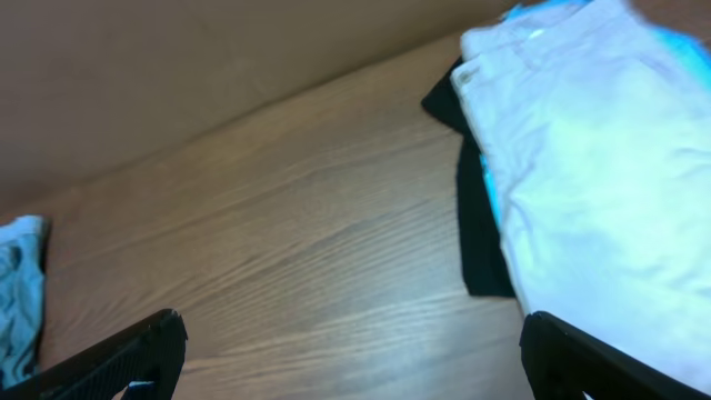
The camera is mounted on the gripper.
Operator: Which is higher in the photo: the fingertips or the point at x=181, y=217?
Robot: The point at x=181, y=217
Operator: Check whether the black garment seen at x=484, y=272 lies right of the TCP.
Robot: Yes
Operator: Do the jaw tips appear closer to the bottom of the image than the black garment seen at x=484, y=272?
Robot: Yes
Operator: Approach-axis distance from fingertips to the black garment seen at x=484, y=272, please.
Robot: 28.9 cm
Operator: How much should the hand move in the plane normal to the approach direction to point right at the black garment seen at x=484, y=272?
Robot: 15.9 cm right, 19.2 cm down
